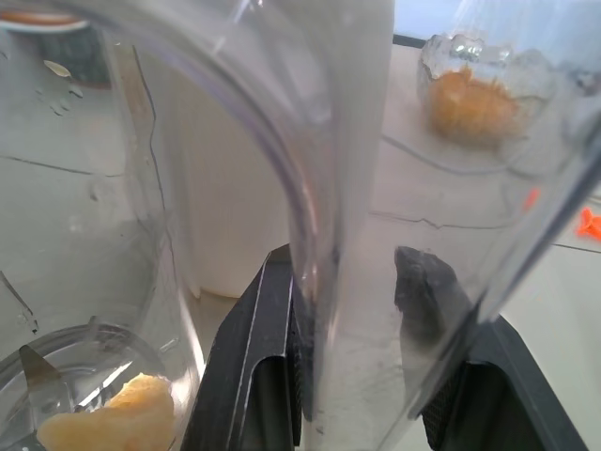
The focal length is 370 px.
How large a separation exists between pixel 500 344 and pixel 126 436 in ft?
0.38

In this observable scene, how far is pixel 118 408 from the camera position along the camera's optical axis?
0.372 feet

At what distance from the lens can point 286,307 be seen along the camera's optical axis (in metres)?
0.07

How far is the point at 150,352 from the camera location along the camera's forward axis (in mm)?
143

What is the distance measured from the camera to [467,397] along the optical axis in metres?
0.06

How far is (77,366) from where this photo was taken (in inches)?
5.26

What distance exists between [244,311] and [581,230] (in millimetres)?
301

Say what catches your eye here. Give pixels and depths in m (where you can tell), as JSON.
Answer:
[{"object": "segment", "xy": [113, 422], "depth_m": 0.116}, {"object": "blade", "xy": [38, 369]}]

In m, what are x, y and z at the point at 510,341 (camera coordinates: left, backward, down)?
(-0.038, -0.065, 0.021)

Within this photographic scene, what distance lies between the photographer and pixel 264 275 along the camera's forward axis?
0.236ft

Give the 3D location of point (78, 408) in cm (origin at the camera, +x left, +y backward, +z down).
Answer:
(8.5, -14.0, 7.2)

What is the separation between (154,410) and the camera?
114 mm

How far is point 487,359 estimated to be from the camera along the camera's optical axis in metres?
0.06

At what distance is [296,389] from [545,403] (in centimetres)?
4.0

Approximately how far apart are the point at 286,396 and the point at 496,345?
1.48 inches
